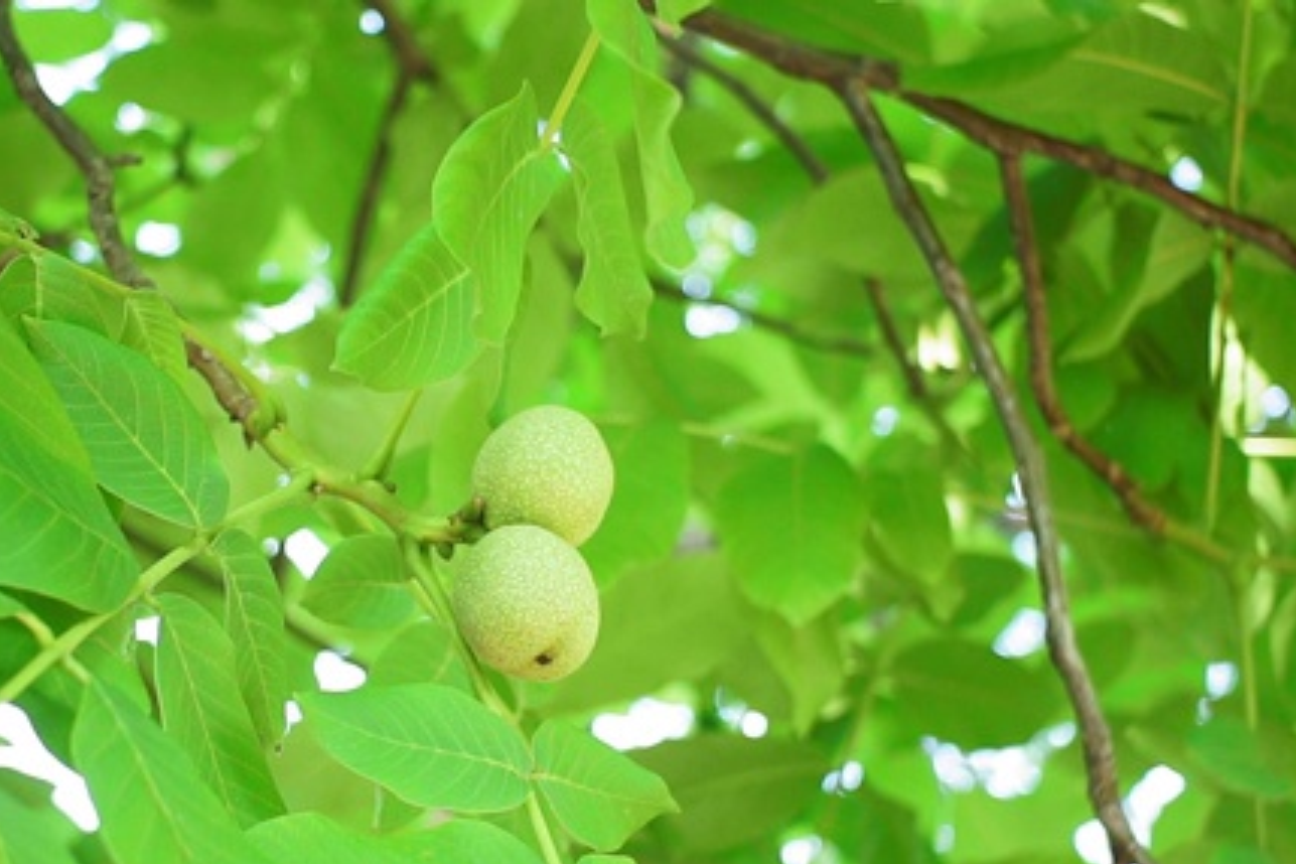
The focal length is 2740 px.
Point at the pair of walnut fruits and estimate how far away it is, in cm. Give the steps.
Location: (536, 545)
Edge pixels: (521, 678), (551, 406)
Span in the image = sqrt((551 - 521)**2 + (678 - 406)**2) = 274 px
Physical span ~ 7.9 cm
Distance from the camera = focal length * physical span / span in the image = 2740 * 7.9 / 274 = 79.0 cm
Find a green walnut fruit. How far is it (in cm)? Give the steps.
Location: (527, 602)
Edge pixels: (484, 536), (569, 672)
Span in the image = sqrt((569 - 484)**2 + (672 - 536)**2) = 160 px
Physical span ~ 4.6 cm
Distance from the camera = focal length * physical span / span in the image = 2740 * 4.6 / 160 = 78.8 cm
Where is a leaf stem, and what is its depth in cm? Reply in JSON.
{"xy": [140, 590], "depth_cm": 71.7}
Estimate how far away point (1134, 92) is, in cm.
101.0
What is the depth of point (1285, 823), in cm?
106.2
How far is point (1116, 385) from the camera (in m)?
1.146
